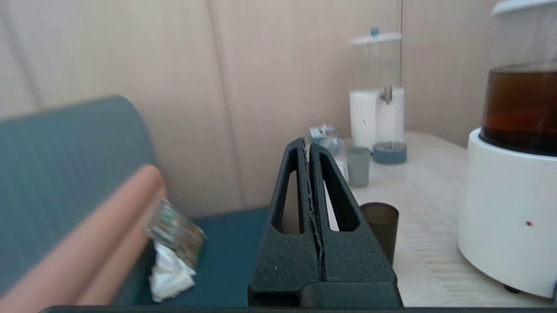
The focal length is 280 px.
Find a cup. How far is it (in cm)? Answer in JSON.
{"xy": [358, 154], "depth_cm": 85.0}
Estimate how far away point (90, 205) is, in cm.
80.2
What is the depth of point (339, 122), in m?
1.412
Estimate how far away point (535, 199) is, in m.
0.393
